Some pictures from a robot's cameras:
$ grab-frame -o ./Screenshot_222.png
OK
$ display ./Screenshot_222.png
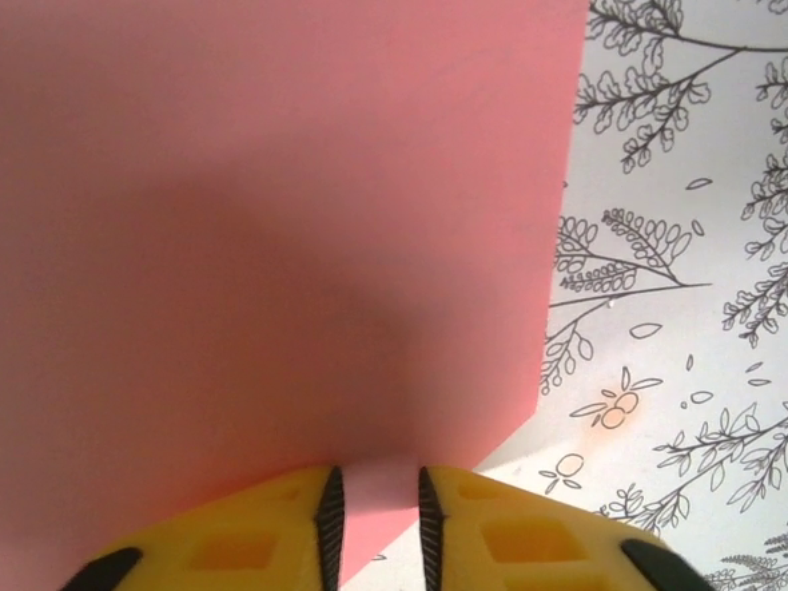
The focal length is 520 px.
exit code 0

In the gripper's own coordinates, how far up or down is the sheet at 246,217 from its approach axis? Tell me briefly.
5.0 centimeters up.
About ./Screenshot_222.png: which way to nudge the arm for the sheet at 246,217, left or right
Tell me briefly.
Easy: left.
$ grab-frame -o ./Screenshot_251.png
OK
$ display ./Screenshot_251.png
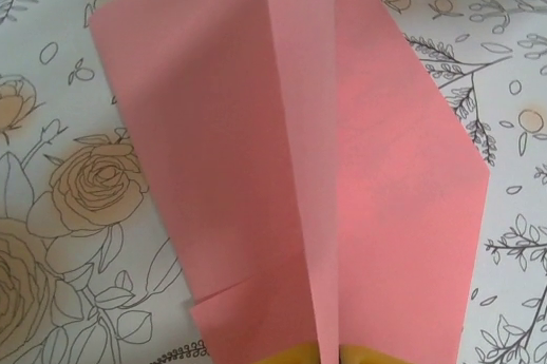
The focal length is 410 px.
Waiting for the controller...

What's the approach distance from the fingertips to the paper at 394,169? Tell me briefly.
Around 5.2 centimeters to go.
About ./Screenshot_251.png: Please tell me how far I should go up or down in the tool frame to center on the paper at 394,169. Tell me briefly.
Approximately 2.8 centimeters up.
